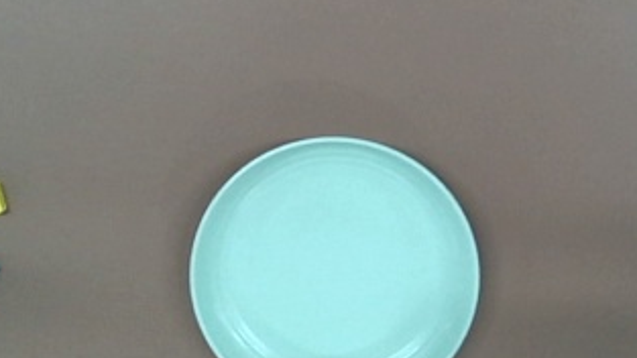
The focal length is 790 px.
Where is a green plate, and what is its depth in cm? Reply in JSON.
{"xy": [334, 251], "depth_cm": 55.8}
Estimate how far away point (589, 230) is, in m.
0.555
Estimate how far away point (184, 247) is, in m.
0.564
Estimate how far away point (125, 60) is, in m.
0.543
